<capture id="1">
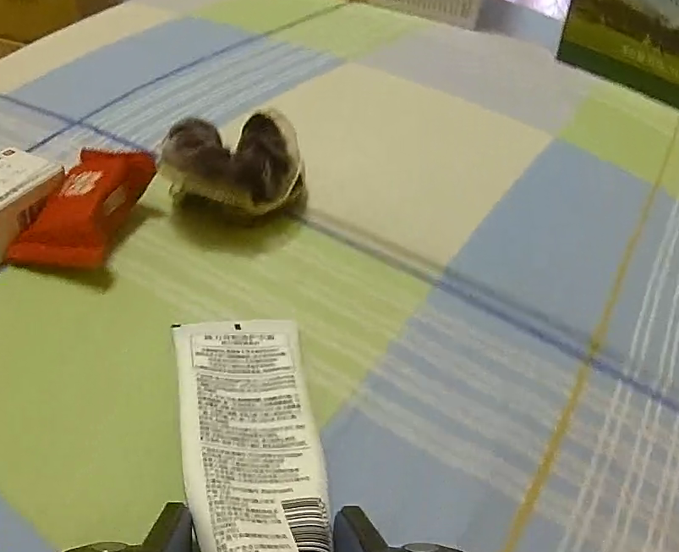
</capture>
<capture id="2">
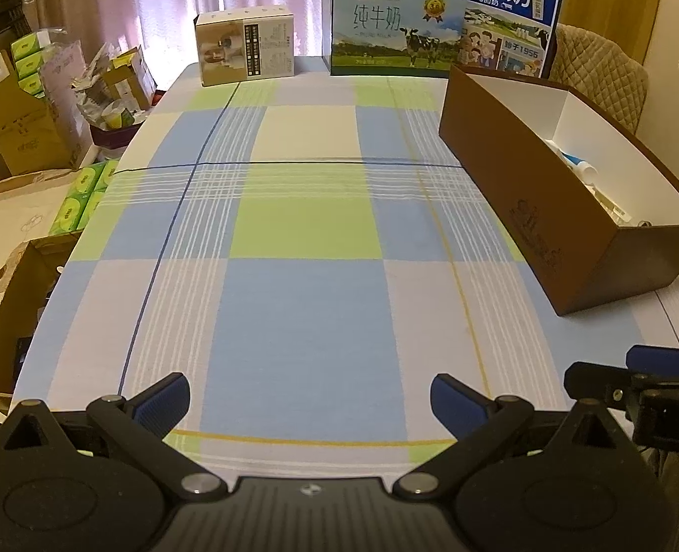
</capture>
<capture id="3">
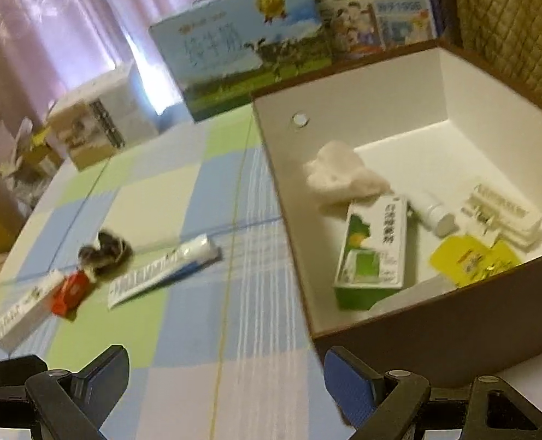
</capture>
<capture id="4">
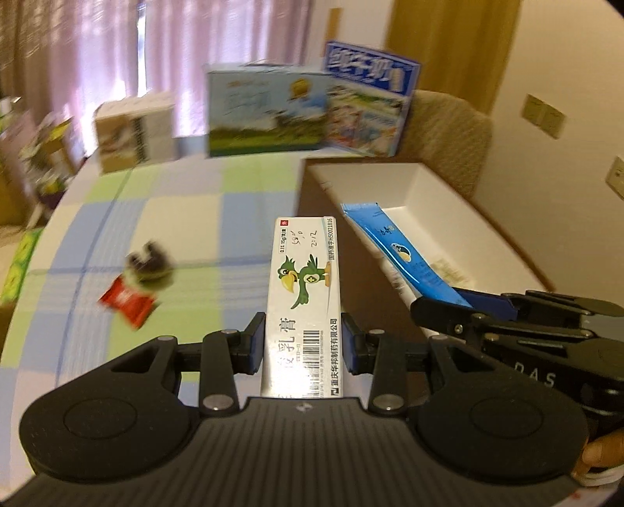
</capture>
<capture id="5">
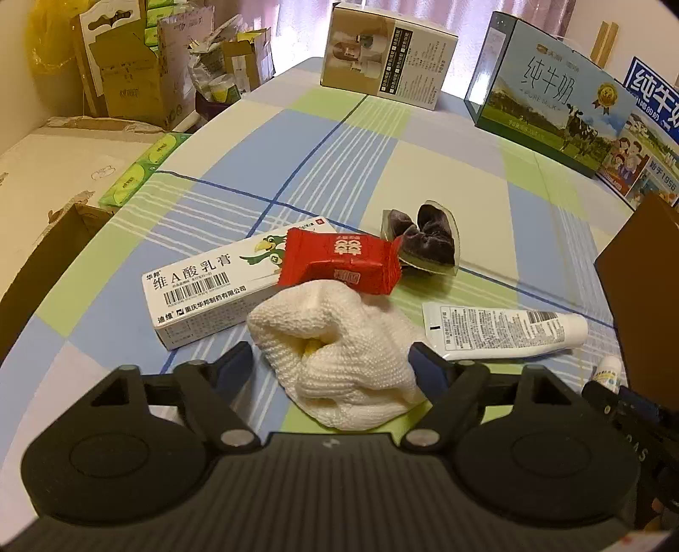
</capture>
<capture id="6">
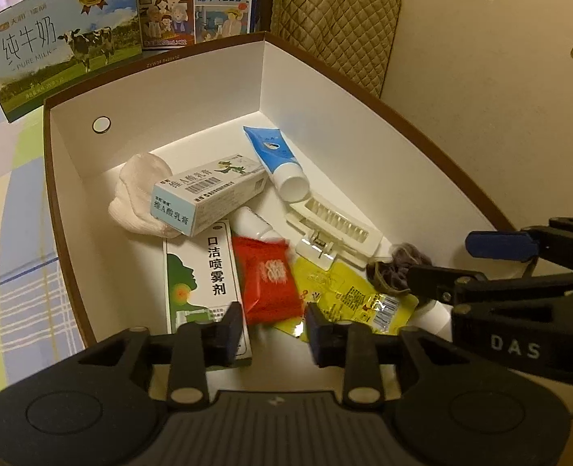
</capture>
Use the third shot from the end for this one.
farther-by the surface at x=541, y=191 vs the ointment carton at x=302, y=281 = 53.7 centimeters.
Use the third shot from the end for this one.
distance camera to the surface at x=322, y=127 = 65.8 centimeters.
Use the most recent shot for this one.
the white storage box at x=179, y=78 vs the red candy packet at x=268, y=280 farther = The white storage box.
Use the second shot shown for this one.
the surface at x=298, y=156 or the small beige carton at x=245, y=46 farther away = The small beige carton at x=245, y=46.
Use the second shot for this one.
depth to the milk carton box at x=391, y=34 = 60.6 centimeters.
